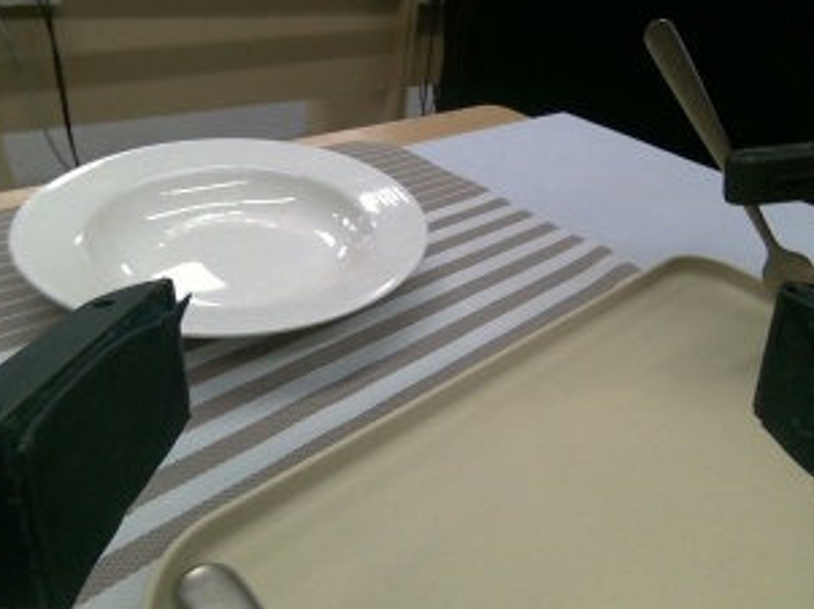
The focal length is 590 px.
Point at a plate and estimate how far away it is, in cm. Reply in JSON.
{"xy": [282, 231], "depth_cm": 36.6}
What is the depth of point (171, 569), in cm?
17.8
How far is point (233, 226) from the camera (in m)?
0.365
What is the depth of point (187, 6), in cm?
138.9
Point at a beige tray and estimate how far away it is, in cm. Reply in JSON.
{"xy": [577, 488], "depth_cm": 23.3}
